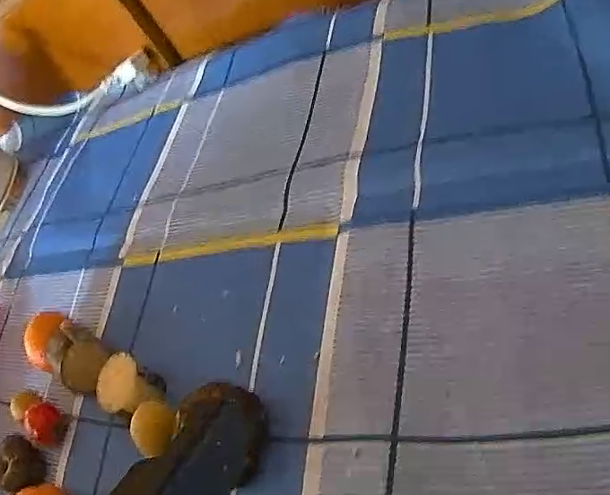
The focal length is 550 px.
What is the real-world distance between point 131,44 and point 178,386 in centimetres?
37.2

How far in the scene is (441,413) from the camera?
0.200 metres

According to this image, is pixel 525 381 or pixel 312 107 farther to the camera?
pixel 312 107

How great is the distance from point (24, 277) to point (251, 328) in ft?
0.850

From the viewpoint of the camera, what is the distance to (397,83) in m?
0.319

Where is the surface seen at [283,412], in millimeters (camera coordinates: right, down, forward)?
(-12, 72, 237)

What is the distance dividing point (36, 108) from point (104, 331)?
270 millimetres

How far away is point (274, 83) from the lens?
1.259 ft

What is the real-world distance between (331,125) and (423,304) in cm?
14.1

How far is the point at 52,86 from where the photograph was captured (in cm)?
57.5

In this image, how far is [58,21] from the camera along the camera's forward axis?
1.631 ft

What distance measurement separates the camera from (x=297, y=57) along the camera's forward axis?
0.386 metres

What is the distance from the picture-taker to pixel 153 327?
31.0cm

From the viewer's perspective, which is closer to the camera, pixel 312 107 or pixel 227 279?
pixel 227 279

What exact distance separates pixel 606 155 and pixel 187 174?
0.269m

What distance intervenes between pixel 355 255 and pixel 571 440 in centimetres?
13.3

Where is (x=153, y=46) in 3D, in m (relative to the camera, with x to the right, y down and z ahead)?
(-0.158, -0.193, 0.508)

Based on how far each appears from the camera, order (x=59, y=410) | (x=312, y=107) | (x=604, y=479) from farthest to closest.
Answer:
(x=312, y=107)
(x=59, y=410)
(x=604, y=479)

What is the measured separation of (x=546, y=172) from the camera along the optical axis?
0.764ft

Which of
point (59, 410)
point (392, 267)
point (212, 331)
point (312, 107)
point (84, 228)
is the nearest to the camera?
point (392, 267)

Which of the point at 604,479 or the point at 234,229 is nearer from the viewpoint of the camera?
the point at 604,479

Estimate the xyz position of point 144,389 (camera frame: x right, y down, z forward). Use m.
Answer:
(-0.084, 0.070, 0.266)

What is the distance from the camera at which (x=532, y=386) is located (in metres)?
0.187
